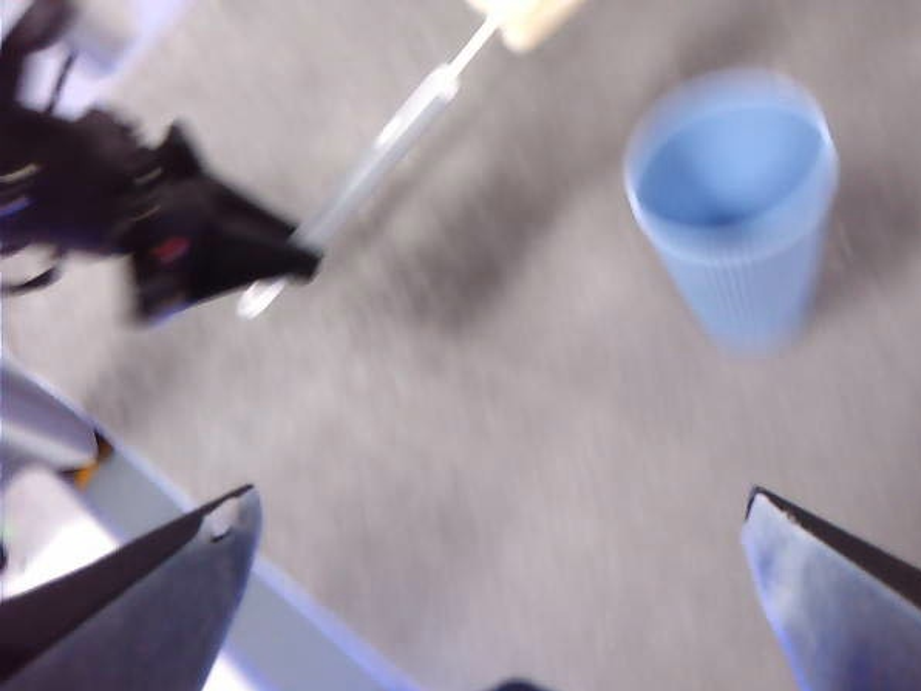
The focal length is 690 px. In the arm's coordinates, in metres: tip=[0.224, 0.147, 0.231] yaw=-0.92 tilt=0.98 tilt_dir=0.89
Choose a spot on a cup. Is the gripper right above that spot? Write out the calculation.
Cup: pixel (734, 201)
Spot straight below the gripper: (666, 683)
Gap right in the picture: about 0.066 m
Gap up in the picture: about 0.195 m
Picture right, in the arm's axes = (cos(yaw), sin(yaw)) = (cos(-0.92), sin(-0.92)) = (0.606, -0.796)
Picture up, in the arm's axes = (-sin(yaw), cos(yaw)) = (0.796, 0.606)
Move = gap right * picture right + gap up * picture up = 0.066 * (0.606, -0.796) + 0.195 * (0.796, 0.606) = (0.195, 0.066) m
Goal = tip + move = (0.224, 0.147) + (0.195, 0.066) = (0.419, 0.213) m
Length of the move = sqrt(0.195^2 + 0.066^2) = 0.206 m
Lined up (within 0.02 m)? 0.206 >= 0.02, so no
